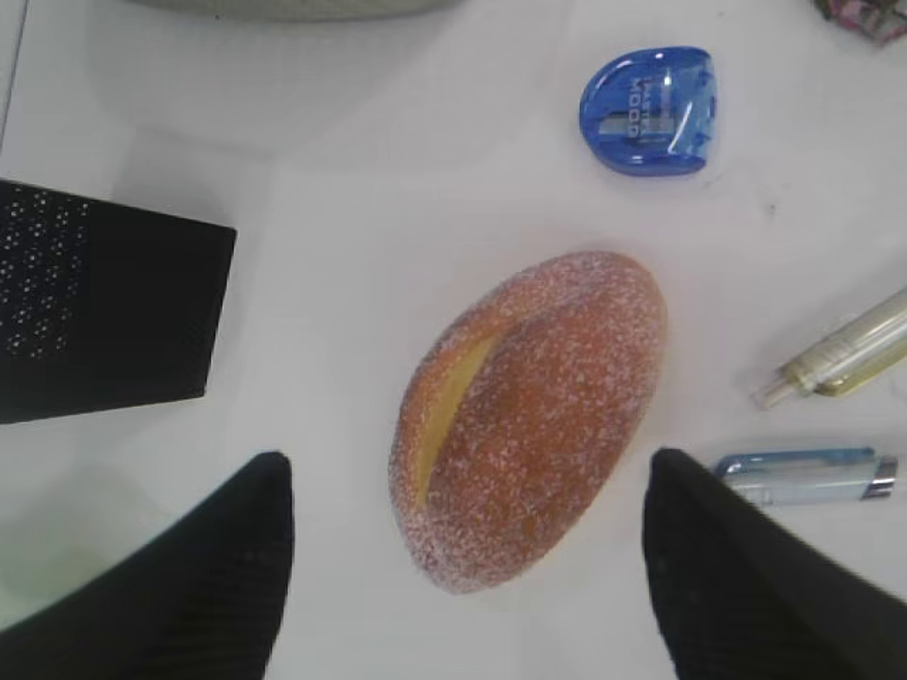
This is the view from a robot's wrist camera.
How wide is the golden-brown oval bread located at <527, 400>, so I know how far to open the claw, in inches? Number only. 2.3
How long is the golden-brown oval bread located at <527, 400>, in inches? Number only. 4.4
